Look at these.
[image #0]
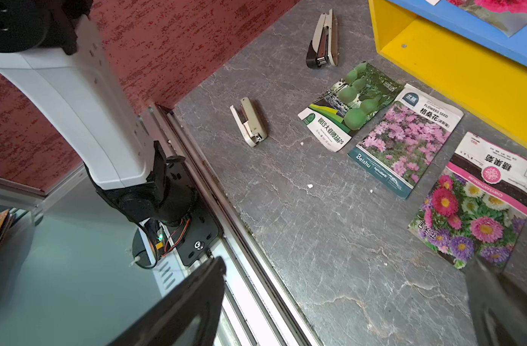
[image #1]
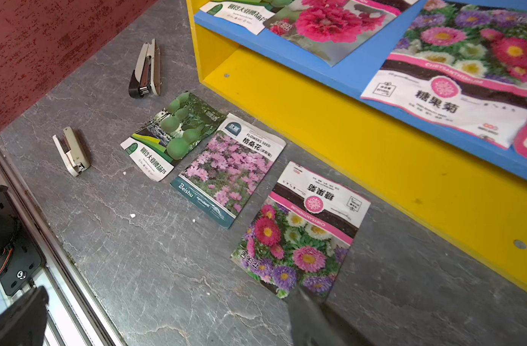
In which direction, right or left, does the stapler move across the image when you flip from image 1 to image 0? right
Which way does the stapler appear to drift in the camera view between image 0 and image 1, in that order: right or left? left
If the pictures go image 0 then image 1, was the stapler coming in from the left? no
